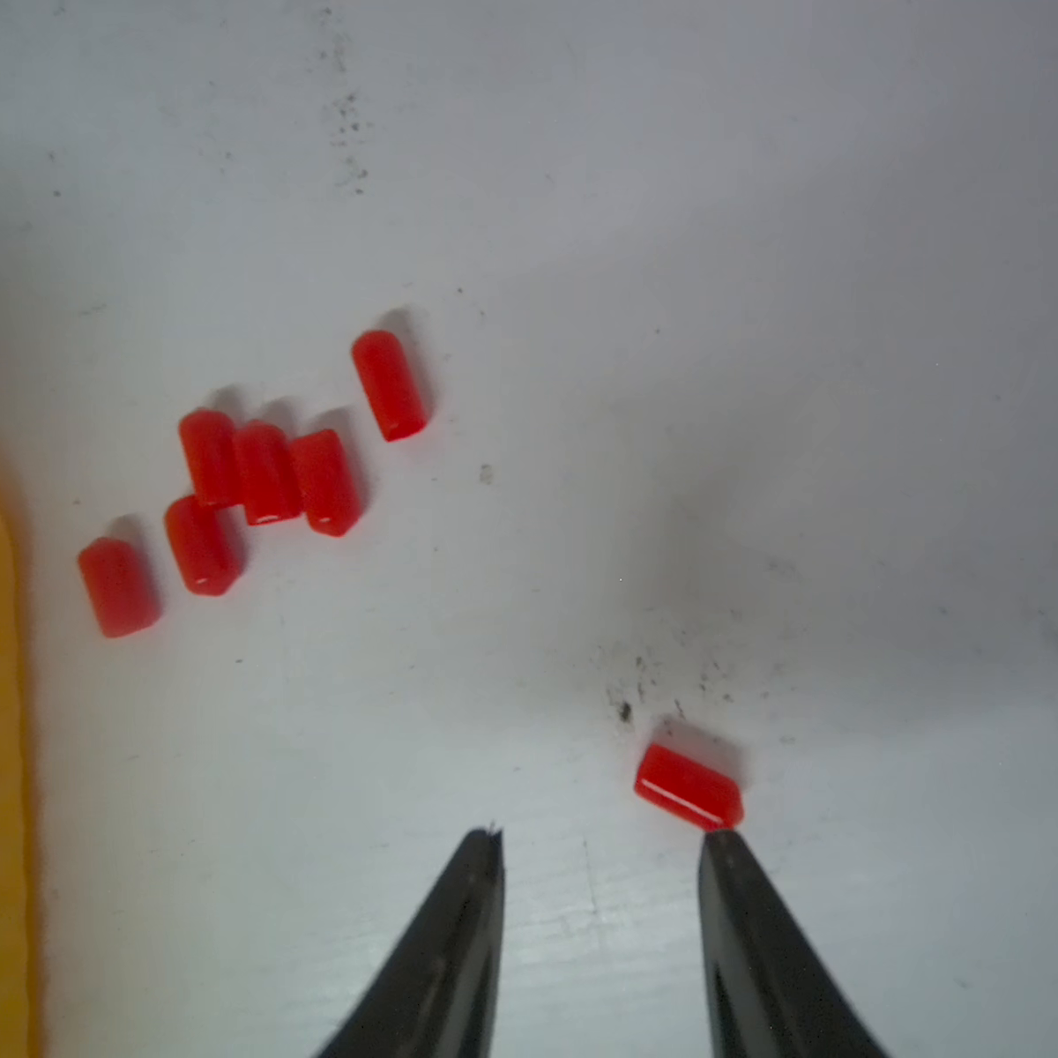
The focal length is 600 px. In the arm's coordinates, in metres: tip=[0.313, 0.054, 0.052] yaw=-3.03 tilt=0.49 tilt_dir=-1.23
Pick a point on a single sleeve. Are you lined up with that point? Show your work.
Single sleeve: at (690, 787)
Where the gripper would land: (616, 752)
Offset right in the image ≈ 0.018 m
Offset up in the image ≈ -0.004 m
Image right, in the arm's axes = (cos(yaw), sin(yaw)) = (cos(-3.03), sin(-3.03)) = (-0.994, -0.111)
Image up, in the arm's axes = (-sin(yaw), cos(yaw)) = (0.111, -0.994)
Move = offset right × image right + offset up × image up = 0.018 × (-0.994, -0.111) + (-0.004) × (0.111, -0.994) = (-0.018, 0.002) m
Target = tip + move = (0.313, 0.054) + (-0.018, 0.002) = (0.295, 0.056) m
Distance to move = √((-0.018)² + 0.002²) = 0.018 m
Lined up (within 0.02 m)? 0.018 < 0.02, so yes
